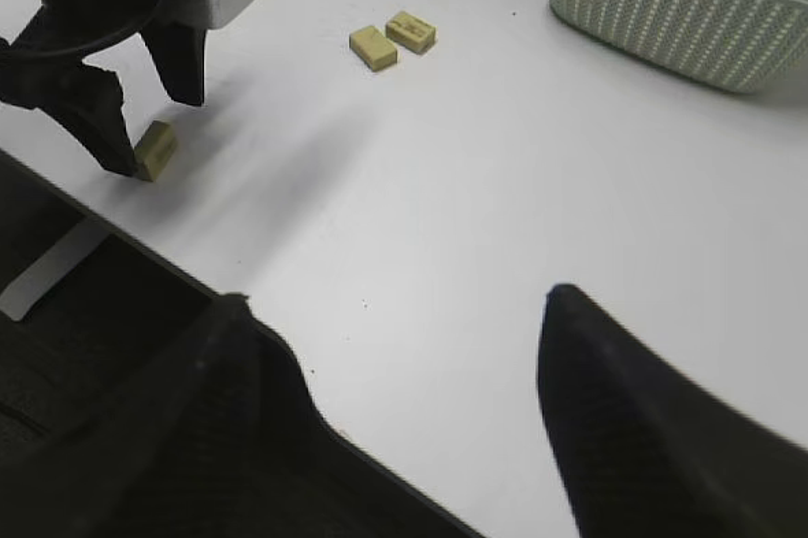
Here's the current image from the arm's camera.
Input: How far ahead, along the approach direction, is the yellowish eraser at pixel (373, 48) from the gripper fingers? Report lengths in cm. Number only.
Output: 37.4
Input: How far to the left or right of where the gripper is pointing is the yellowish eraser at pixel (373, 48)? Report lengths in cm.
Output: 1.3 left
